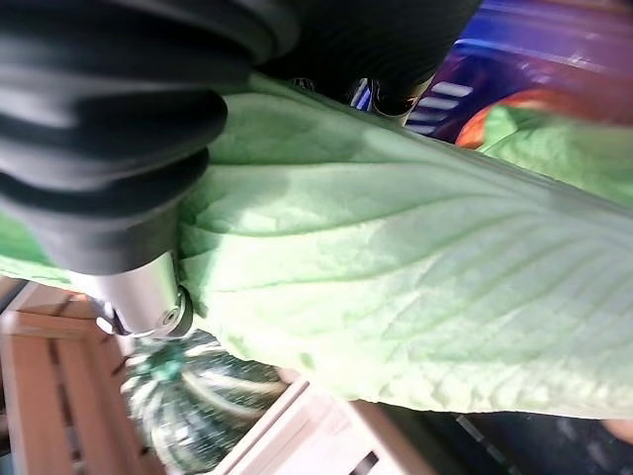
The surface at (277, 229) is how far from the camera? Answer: About 8 cm
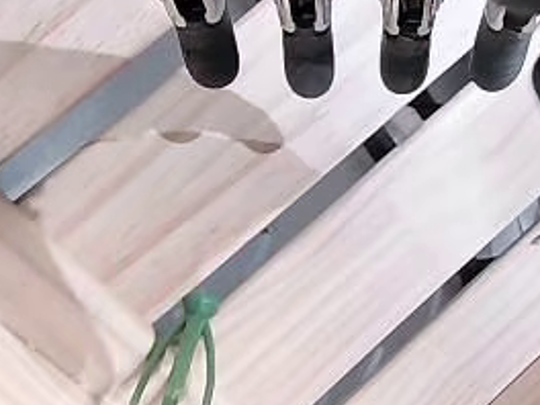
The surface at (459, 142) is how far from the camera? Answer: About 24 cm
